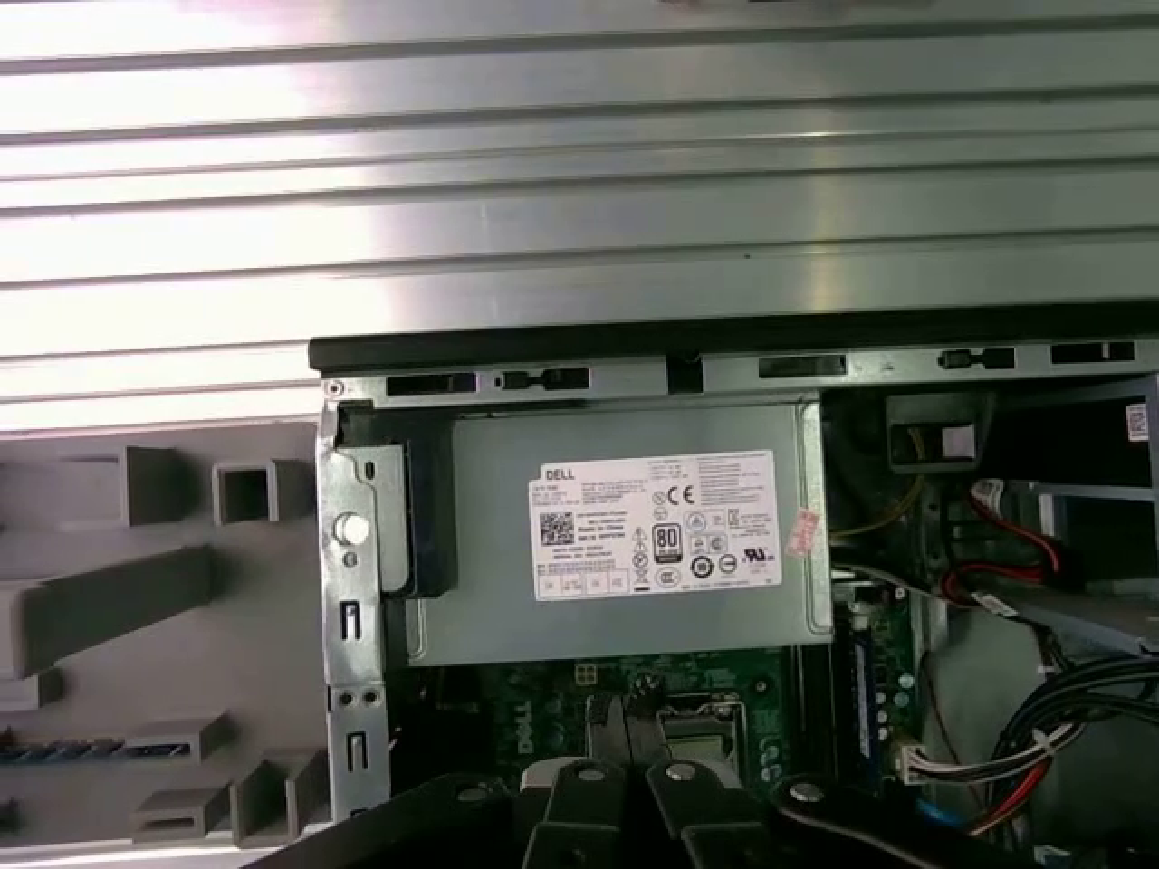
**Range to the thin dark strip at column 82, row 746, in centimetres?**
Looks like 35.4 centimetres.

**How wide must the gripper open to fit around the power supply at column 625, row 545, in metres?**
My estimate is 0.076 metres.

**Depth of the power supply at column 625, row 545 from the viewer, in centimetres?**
That's 22.3 centimetres.

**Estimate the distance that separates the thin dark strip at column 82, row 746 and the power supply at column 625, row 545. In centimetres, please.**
Looks like 31.7 centimetres.

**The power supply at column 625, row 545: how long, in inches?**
Best guess, 4.2 inches.

